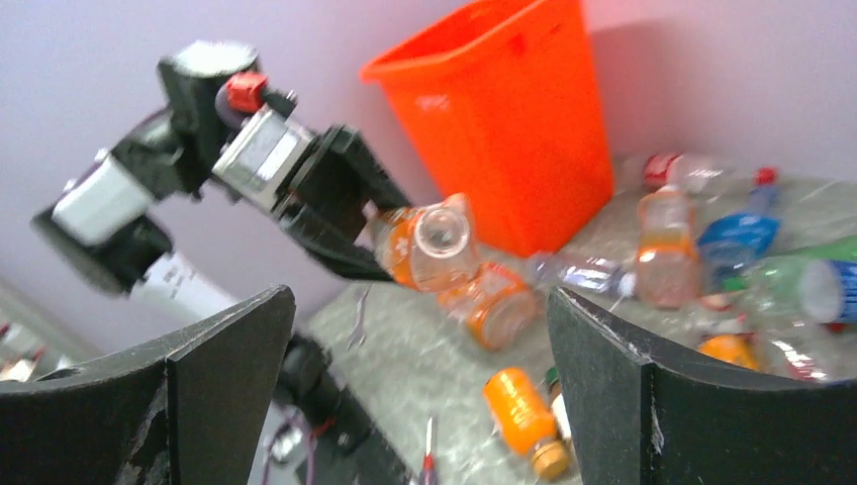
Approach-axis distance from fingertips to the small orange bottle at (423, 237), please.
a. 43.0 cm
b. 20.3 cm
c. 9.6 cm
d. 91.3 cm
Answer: c
